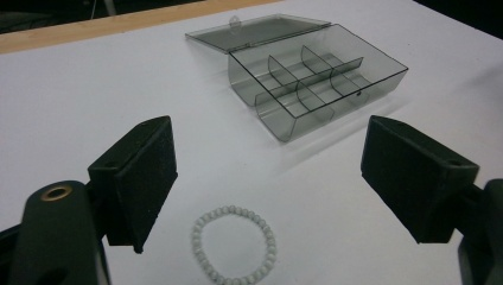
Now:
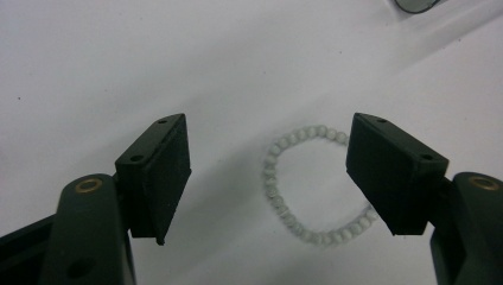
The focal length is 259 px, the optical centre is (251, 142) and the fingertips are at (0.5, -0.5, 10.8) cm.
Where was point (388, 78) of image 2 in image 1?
[275, 177]
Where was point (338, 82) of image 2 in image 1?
[243, 180]
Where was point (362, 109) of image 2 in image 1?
[259, 195]
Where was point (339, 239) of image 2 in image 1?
[245, 282]
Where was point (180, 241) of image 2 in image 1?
out of view
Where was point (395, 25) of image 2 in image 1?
[278, 148]
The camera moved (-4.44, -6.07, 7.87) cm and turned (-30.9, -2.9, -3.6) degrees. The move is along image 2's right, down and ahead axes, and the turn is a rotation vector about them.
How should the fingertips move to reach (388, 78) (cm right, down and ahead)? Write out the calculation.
In image 1: (275, 177)
Lens distortion: small
Without the rotation = (275, 177) rotated by (30.9, 2.9, 3.6) degrees = (293, 33)
Shift in x = 293 - 388 = -95 px
Pixels from centre = 293 - 251 = 42 px
Depth = (focal length × move right - pixels from centre × move ahead) / shift = (259 × (-4.44) - 42 × 7.87) / (-95) = (-1149.96 - 330.54) / (-95) = -1480.5 / (-95) = 15.6 cm
Right of the camera = (x - centre x) × depth / focal length = (388 - 251) × 15.6 / 259 = 8.3 cm
Down from the camera = (y - centre y) × depth / focal length = (78 - 142) × 15.6 / 259 = -3.9 cm
From the fingertips = (right, down, depth) - fingertips = (8.3, -3.9, 15.6) - (0.5, -0.5, 10.8) = (7.8, -3.4, 4.8) cm
Between the fingers? no
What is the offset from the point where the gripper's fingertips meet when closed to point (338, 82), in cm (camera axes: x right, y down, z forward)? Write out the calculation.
In image 1: (243, 180)
Lens distortion: small
Without the rotation = (243, 180) rotated by (30.9, 2.9, 3.6) degrees = (259, 34)
Shift in x = 259 - 338 = -79 px
Pixels from centre = 259 - 251 = 8 px
Depth = (focal length × move right - pixels from centre × move ahead) / shift = (259 × (-4.44) - 8 × 7.87) / (-79) = (-1149.96 - 62.96) / (-79) = -1212.92 / (-79) = 15.4 cm
Right of the camera = (x - centre x) × depth / focal length = (338 - 251) × 15.4 / 259 = 5.2 cm
Down from the camera = (y - centre y) × depth / focal length = (82 - 142) × 15.4 / 259 = -3.6 cm
From the fingertips = (right, down, depth) - fingertips = (5.2, -3.6, 15.4) - (0.5, -0.5, 10.8) = (4.7, -3.1, 4.6) cm
Between the fingers? no
